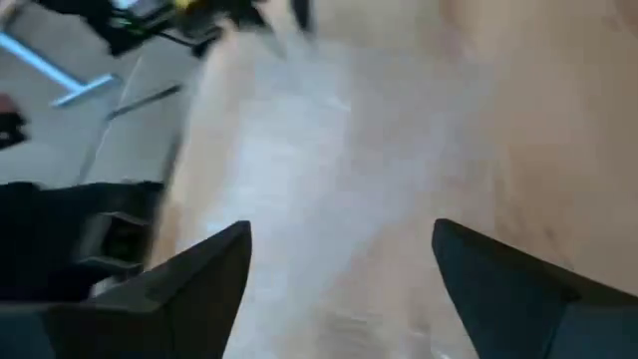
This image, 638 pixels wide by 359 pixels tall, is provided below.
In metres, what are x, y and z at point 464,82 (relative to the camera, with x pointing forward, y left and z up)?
(0.243, -0.109, 0.074)

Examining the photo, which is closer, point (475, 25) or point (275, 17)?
point (475, 25)

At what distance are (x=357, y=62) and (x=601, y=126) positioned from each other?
198 millimetres

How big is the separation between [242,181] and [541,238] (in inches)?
9.36

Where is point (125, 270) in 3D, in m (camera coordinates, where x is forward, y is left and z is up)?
(0.293, 0.177, -0.082)

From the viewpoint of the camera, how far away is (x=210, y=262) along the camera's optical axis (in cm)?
7.1

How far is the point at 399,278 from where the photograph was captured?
7.76 inches

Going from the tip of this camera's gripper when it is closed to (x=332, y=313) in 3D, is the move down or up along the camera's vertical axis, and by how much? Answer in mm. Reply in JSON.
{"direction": "down", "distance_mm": 66}

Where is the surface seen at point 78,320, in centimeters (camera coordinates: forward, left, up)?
(3.6, 2.7, -1.6)

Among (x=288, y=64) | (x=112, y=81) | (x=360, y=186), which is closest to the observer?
(x=360, y=186)

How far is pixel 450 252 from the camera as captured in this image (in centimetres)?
9.6

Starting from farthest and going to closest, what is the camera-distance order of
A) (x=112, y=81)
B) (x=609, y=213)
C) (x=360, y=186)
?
(x=112, y=81) > (x=360, y=186) > (x=609, y=213)

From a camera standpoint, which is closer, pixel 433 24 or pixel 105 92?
pixel 433 24

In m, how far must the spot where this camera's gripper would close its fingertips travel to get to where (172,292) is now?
0.063

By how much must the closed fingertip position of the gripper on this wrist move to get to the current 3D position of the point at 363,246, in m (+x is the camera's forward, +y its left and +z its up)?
(0.109, -0.019, -0.026)

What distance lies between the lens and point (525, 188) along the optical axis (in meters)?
0.187

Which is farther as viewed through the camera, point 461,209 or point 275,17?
point 275,17

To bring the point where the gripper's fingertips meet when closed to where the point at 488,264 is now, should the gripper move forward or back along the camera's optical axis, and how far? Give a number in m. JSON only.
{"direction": "back", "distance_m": 0.030}

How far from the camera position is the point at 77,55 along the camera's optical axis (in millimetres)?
2724

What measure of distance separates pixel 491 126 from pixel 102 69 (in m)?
3.371

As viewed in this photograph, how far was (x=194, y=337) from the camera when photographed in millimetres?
65

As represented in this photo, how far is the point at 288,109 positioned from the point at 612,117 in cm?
24.8

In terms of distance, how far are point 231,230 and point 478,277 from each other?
0.219 feet

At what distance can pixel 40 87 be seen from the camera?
103.92 inches

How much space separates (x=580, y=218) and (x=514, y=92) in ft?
0.313

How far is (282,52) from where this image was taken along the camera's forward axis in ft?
1.256

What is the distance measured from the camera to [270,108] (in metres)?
0.343
